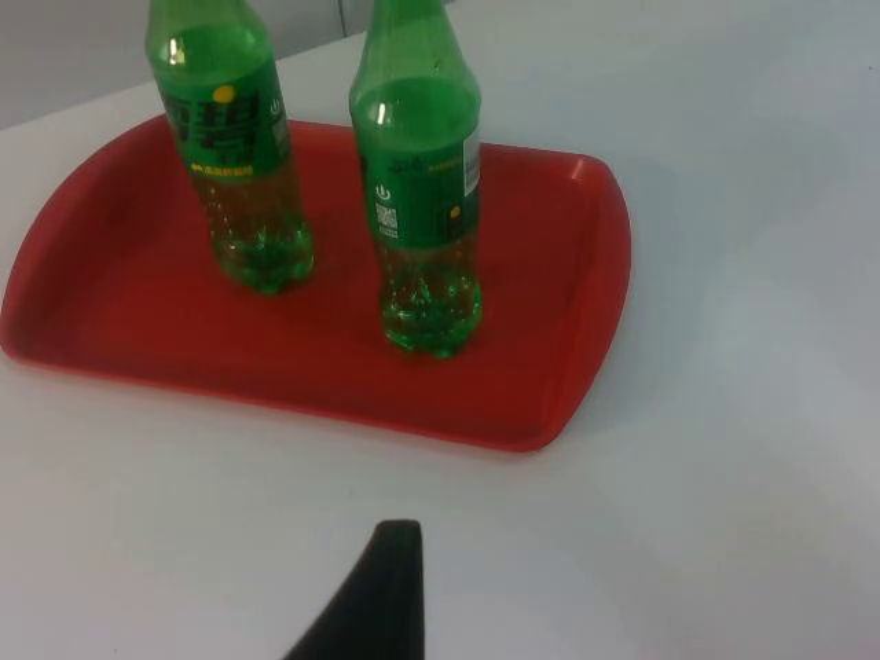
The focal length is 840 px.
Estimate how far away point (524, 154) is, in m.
0.606
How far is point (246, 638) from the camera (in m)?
0.401
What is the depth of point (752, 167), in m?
0.613
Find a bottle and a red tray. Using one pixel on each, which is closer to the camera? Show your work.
Bottle: pixel (209, 48), depth ≈ 42.4 cm
Red tray: pixel (117, 292), depth ≈ 54.9 cm
Comparison: 42.4 < 54.9
Closer: bottle
